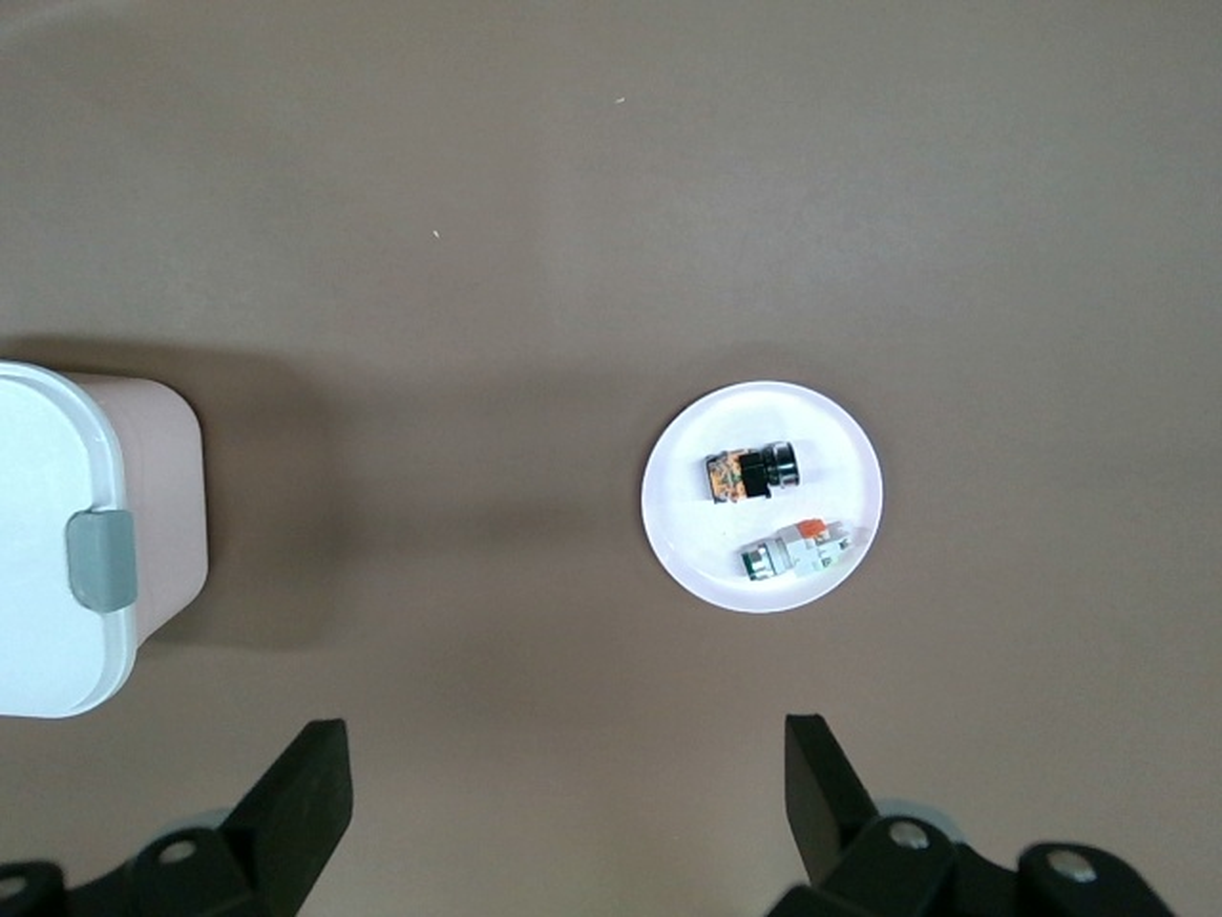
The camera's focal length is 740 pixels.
**What size is the grey latch located at (100, 535) along its longest edge in cm? A rough figure will do. Reply in plain English.**
6 cm.

**distance camera the grey latch located at (100, 535)
Measure in cm. A rough figure will do. Reply in plain English.**
It's roughly 46 cm from the lens.

